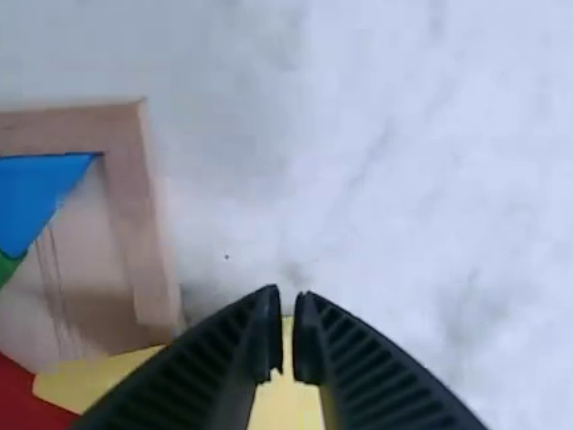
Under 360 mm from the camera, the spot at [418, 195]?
Yep
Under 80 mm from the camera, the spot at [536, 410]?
Nope
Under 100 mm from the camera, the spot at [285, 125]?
Nope
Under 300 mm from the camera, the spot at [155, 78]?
Yep
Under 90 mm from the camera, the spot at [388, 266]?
Nope
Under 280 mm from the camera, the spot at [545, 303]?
Yep
